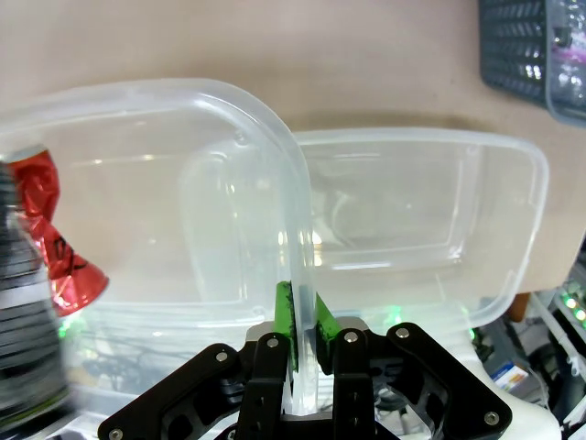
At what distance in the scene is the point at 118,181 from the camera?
30.6cm

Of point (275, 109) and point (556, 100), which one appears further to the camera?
point (275, 109)

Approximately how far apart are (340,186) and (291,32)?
165mm

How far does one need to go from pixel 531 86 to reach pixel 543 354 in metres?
2.545

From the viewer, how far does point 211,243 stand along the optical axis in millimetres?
335

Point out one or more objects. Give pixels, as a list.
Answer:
- tub (276, 156)

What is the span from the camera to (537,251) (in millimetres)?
396

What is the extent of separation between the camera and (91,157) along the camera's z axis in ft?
0.959

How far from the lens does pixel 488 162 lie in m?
0.335

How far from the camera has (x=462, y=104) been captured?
305 mm

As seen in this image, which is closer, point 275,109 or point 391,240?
point 275,109

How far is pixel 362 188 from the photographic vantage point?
350 mm

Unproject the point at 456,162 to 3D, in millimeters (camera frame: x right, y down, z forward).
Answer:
(182, -71, 336)

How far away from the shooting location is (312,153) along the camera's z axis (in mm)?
331

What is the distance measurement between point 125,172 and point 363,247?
275 mm

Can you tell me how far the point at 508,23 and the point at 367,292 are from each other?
1.153 ft

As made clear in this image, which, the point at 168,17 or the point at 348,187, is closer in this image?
the point at 168,17

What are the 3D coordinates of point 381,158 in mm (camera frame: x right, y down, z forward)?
(92, -71, 334)
